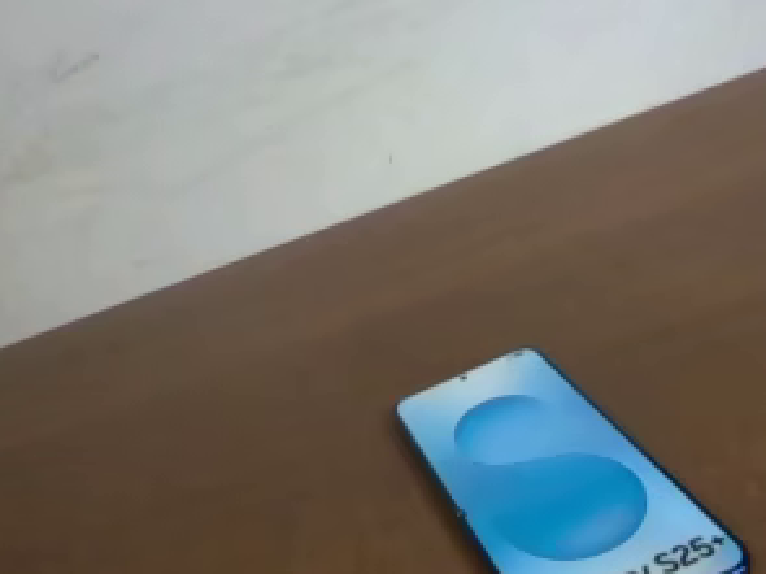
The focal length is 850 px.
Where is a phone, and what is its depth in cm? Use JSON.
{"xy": [595, 536], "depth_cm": 30.0}
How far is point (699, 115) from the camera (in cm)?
58.0
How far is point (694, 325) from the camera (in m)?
0.394
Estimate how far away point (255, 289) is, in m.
0.585
